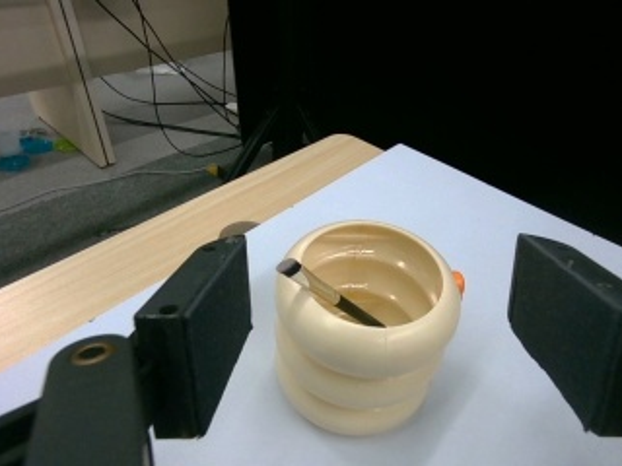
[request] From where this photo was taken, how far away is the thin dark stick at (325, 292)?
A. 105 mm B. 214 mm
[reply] B
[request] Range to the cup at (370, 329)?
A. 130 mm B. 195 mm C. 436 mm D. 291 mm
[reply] B
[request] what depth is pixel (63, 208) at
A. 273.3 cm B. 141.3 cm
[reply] B
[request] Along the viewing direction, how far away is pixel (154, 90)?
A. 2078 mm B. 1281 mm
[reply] A
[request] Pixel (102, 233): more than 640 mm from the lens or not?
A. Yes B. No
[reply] A
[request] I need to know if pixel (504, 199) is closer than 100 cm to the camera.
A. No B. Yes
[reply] B
